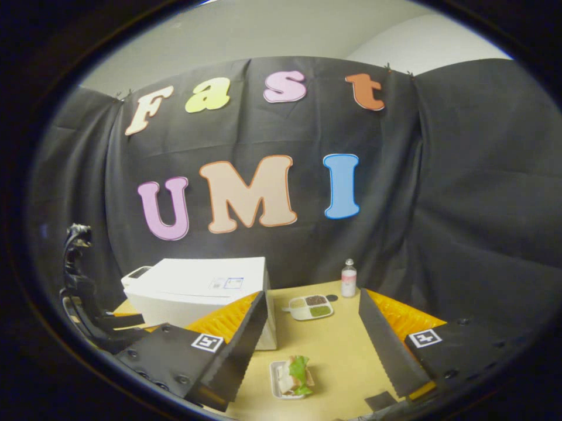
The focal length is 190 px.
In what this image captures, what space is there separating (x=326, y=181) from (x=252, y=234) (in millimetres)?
374

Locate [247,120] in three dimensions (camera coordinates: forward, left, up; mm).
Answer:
(661, 146, 401)

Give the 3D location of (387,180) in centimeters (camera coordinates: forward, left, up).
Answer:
(70.3, -44.8, 14.9)

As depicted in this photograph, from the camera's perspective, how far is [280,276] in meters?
0.77

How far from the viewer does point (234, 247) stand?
0.74 meters

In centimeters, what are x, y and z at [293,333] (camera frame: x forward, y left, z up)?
(48.2, -2.2, -44.7)

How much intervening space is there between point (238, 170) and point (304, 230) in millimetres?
368

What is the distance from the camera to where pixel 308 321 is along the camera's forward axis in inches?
21.18

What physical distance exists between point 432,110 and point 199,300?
1202 mm

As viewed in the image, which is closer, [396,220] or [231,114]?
[231,114]

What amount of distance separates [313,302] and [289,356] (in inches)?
11.54

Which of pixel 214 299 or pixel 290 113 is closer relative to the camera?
pixel 214 299

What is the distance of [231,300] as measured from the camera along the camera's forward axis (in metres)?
0.37

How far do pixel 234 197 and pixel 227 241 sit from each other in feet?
0.66

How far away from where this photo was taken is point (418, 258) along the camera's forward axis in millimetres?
706

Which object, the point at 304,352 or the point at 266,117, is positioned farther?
the point at 266,117

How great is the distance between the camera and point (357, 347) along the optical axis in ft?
1.19

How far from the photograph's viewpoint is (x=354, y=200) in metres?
0.73

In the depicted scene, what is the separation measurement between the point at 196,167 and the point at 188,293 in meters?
0.52

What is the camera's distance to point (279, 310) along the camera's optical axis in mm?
623

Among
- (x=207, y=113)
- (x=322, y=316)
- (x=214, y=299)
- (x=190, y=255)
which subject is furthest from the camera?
(x=190, y=255)

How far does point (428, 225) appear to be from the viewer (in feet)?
2.12

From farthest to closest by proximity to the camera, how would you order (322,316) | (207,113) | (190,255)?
1. (190,255)
2. (207,113)
3. (322,316)
